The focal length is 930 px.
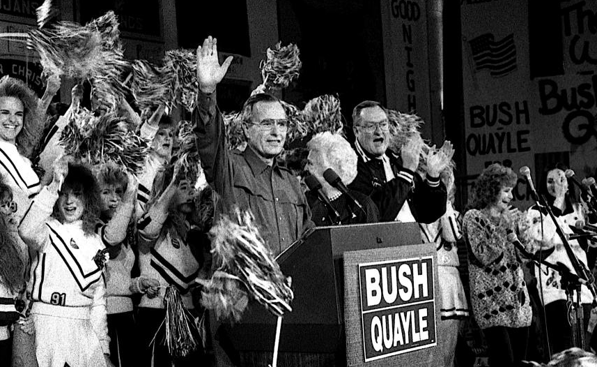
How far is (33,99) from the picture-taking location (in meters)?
4.45

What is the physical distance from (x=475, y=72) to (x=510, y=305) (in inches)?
159

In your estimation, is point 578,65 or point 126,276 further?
point 578,65

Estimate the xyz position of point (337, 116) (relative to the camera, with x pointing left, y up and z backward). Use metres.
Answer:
(-0.22, 0.37, -5.23)

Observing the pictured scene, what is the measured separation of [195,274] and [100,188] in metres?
0.76

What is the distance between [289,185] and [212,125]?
410 mm

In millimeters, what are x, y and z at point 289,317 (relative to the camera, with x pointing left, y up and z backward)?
(23, -343, -2393)

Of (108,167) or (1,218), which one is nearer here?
(1,218)

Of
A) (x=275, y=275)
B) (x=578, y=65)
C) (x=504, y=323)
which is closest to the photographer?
(x=275, y=275)

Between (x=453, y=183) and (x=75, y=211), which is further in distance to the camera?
(x=453, y=183)

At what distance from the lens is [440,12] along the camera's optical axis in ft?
33.8

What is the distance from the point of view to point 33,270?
421 cm

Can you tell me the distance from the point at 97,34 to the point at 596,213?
2612mm

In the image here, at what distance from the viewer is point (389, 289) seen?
95.3 inches

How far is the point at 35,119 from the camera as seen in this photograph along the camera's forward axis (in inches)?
176

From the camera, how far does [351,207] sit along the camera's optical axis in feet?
11.6

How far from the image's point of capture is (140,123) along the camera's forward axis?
5.28 metres

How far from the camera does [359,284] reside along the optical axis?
7.61 ft

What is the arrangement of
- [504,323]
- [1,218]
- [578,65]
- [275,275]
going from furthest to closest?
[578,65], [504,323], [1,218], [275,275]

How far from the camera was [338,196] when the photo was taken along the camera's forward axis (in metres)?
3.90

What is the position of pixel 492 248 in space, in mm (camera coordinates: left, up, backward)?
(-1279, -430, -6152)

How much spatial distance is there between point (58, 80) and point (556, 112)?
19.9 feet

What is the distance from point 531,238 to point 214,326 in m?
4.23
